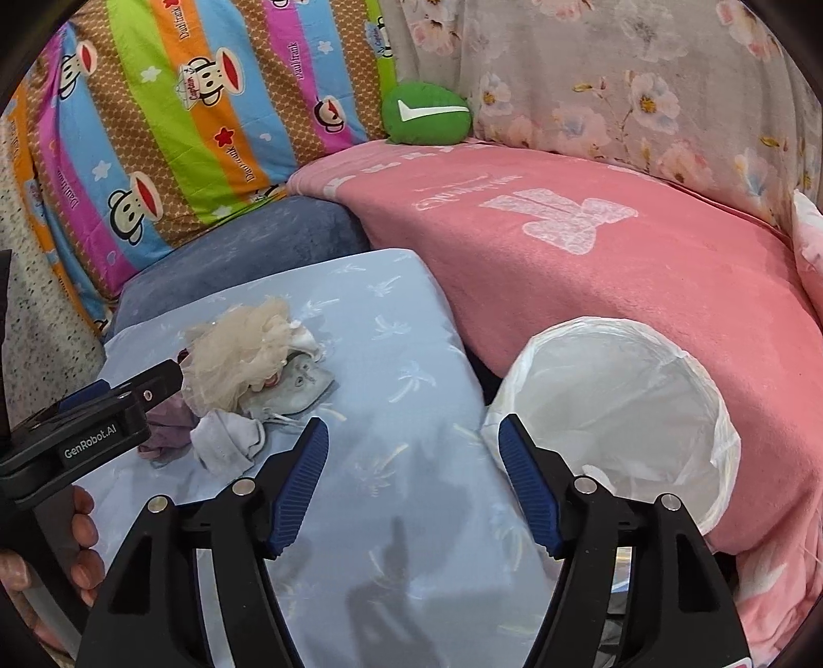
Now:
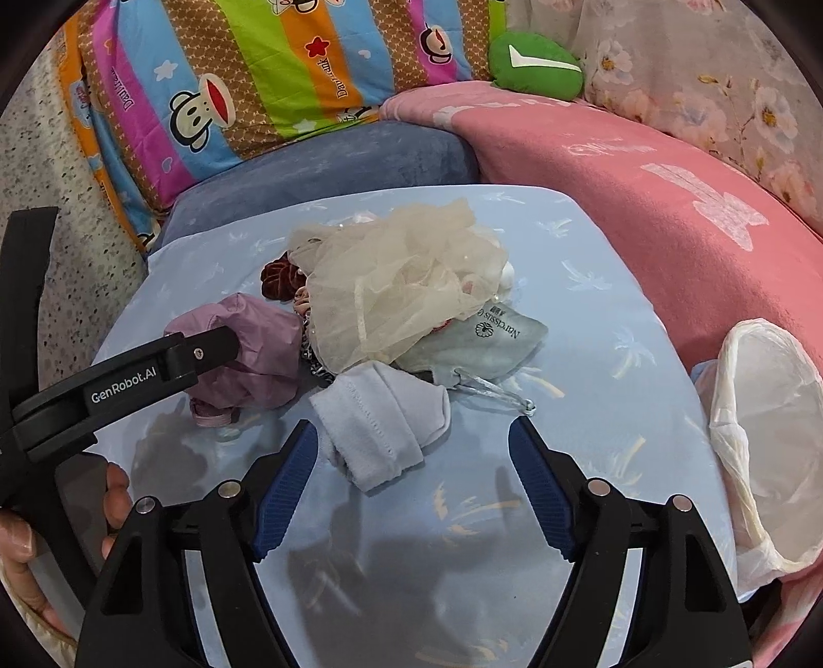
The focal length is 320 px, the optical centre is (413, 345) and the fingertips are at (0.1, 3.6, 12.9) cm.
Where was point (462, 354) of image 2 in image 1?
[280, 400]
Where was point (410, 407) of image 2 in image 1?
[232, 432]
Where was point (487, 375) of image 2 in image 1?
[289, 412]
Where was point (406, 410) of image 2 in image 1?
[230, 434]
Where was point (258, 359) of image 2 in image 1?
[166, 418]
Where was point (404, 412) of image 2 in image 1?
[229, 435]
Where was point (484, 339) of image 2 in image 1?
[298, 388]
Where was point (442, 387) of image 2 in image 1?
[256, 420]
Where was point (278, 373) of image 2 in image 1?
[180, 424]
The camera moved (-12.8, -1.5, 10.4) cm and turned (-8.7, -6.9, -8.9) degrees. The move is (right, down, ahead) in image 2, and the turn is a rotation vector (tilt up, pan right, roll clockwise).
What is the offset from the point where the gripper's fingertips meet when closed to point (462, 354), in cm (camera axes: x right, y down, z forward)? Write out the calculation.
Match in image 1: (280, 400)
Lens distortion: too large to triangulate
Estimated depth ≈ 20.4 cm
Right of the camera = (x - centre x) * depth / focal length = (462 - 413) * 20.4 / 320 = 3.1 cm
Down from the camera = (y - centre y) * depth / focal length = (354 - 345) * 20.4 / 320 = 0.6 cm
From the fingertips = (right, down, depth) - fingertips = (3.1, 0.6, 20.4) - (0.1, 3.6, 12.9) = (3.0, -3.0, 7.5) cm
Between the fingers? no
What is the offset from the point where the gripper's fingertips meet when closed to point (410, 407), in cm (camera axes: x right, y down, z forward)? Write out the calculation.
Match in image 1: (232, 432)
Lens distortion: too large to triangulate
Estimated depth ≈ 14.8 cm
Right of the camera = (x - centre x) * depth / focal length = (410 - 413) * 14.8 / 320 = -0.1 cm
Down from the camera = (y - centre y) * depth / focal length = (407 - 345) * 14.8 / 320 = 2.9 cm
From the fingertips = (right, down, depth) - fingertips = (-0.1, 2.9, 14.8) - (0.1, 3.6, 12.9) = (-0.2, -0.7, 1.9) cm
Between the fingers? no
